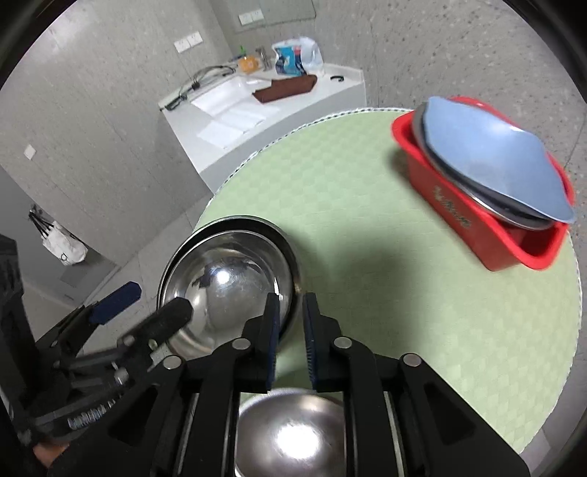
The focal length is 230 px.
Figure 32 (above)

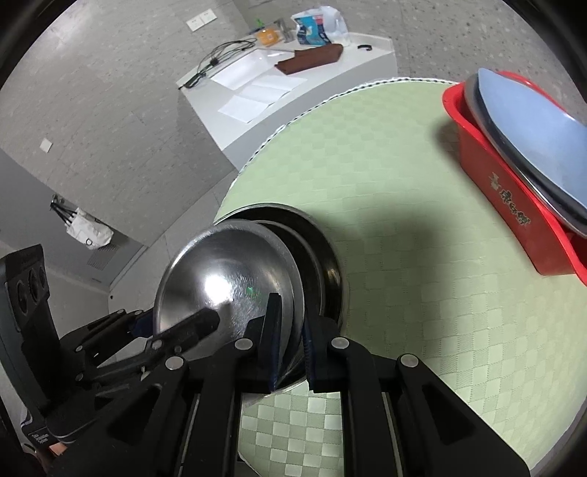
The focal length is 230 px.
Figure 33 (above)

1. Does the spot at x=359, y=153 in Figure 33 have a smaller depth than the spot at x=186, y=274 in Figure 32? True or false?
false
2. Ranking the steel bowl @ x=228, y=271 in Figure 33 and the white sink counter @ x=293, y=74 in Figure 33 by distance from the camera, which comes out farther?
the white sink counter
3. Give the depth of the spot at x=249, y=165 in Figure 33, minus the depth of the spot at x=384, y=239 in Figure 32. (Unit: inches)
2.8 inches
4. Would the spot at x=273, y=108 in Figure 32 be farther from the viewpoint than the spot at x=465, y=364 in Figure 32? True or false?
true
